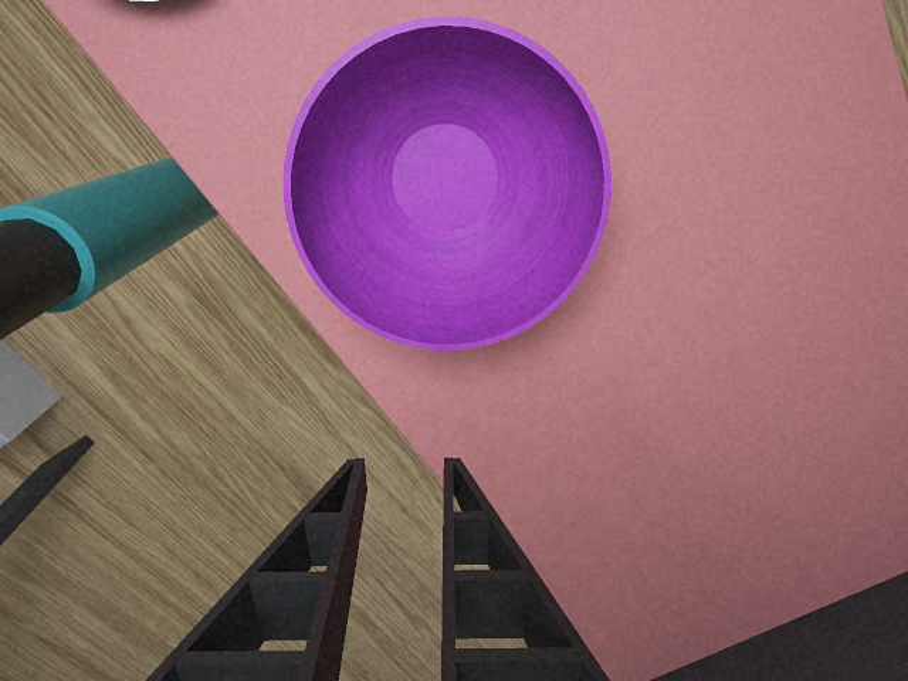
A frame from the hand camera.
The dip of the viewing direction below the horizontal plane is 65 degrees.
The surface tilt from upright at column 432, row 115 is 55 degrees.
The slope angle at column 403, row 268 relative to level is 45 degrees.
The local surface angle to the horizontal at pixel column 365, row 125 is 44 degrees.
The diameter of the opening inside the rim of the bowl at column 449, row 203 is 204mm.
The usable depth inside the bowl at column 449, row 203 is 95mm.
